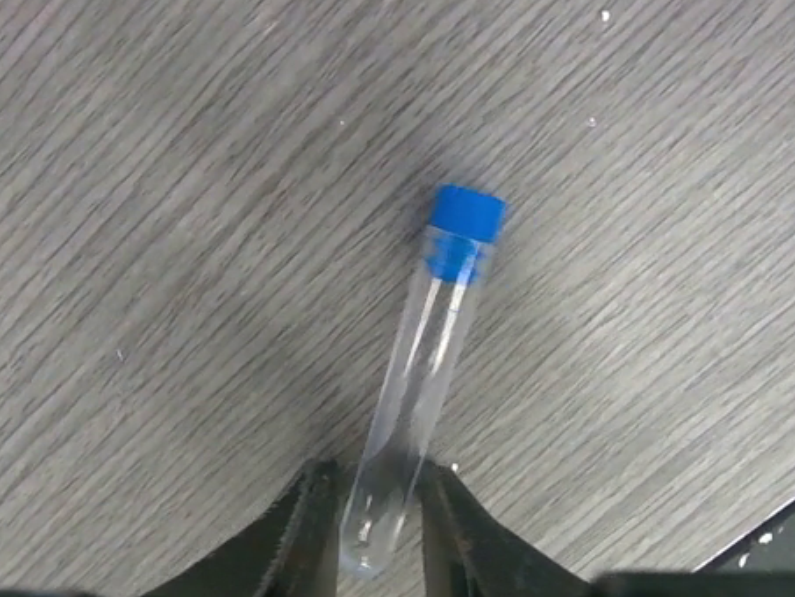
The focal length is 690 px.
est. length of the blue cap	0.013 meters.
the blue cap distance to camera	0.128 meters.
